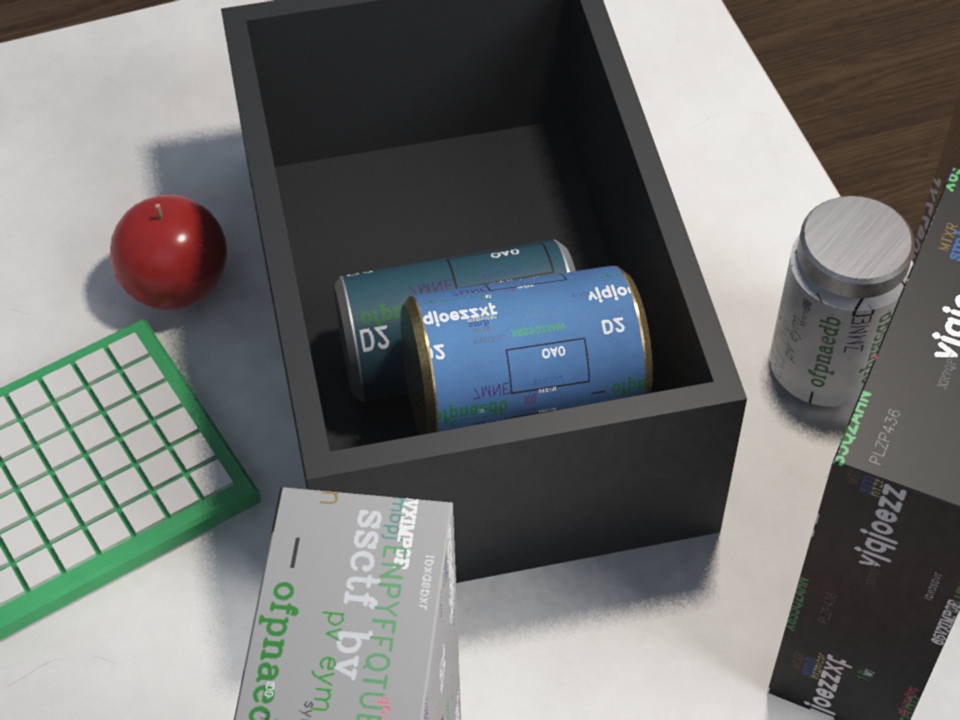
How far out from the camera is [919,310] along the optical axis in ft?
2.390

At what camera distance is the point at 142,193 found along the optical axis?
1040 mm

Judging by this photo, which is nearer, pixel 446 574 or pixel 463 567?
pixel 446 574

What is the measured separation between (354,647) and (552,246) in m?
0.396

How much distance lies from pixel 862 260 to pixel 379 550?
36.8 centimetres

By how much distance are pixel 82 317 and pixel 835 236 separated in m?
0.409

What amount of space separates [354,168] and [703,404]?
0.322 meters

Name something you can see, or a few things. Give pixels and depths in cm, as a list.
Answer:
- can [524, 347]: 83.9 cm

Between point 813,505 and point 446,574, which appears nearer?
point 446,574

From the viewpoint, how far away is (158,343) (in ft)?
3.154

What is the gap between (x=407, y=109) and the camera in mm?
1032

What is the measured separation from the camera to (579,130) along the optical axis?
1024 mm

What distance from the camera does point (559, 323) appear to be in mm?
844

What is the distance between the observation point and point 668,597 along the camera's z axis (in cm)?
88.6

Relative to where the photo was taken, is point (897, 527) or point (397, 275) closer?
point (897, 527)

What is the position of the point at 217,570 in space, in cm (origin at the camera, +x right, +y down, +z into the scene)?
(-13.1, 10.5, 89.7)

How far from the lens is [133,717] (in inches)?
33.53

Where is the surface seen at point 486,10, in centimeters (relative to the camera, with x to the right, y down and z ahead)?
(0.4, -19.1, 98.2)
